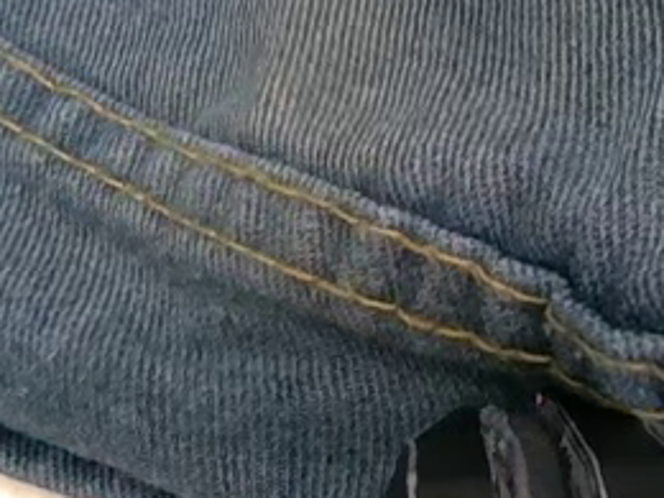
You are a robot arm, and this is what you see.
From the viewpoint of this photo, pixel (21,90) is 112 millimetres away.
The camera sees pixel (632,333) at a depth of 79 millimetres.
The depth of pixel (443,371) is 92 millimetres.
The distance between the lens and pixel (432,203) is 88 millimetres.
